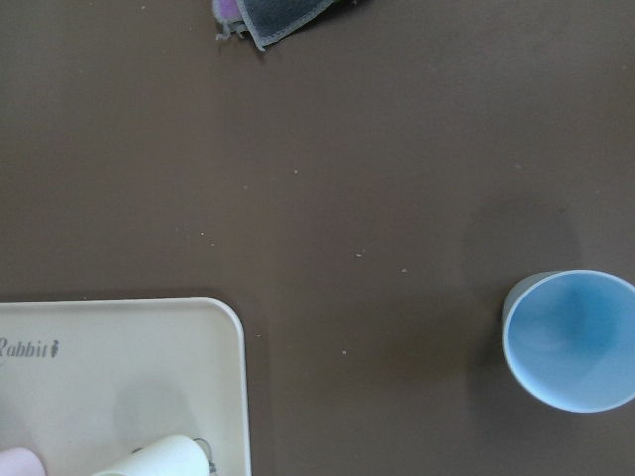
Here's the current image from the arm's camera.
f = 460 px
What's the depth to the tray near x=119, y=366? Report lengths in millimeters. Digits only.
408
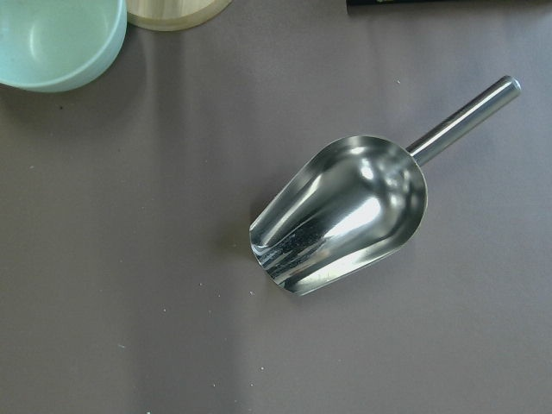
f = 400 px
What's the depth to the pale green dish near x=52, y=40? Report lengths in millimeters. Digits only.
354
